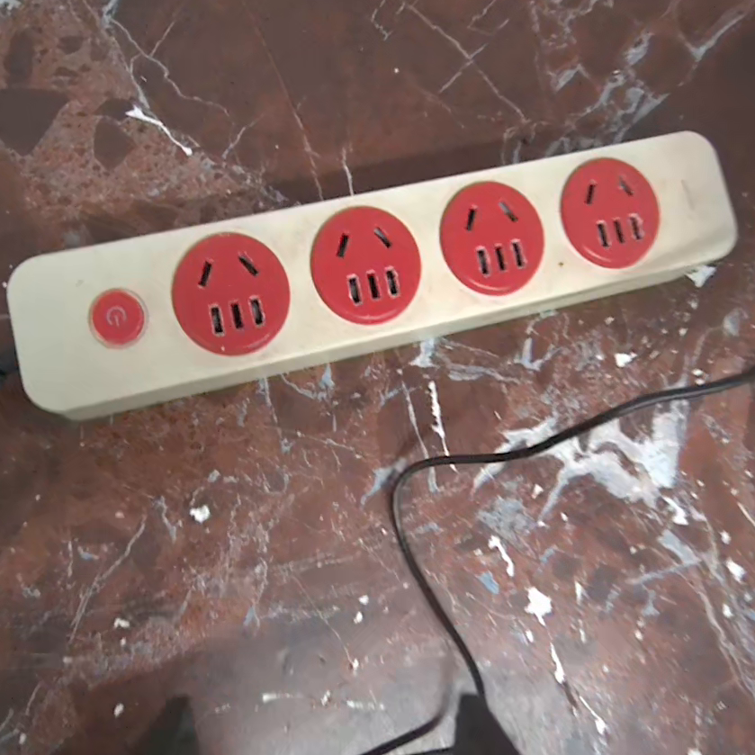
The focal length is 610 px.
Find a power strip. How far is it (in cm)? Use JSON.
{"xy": [153, 318], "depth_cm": 18.8}
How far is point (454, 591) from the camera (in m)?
0.220
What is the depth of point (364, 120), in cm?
23.6
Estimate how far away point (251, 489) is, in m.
0.215
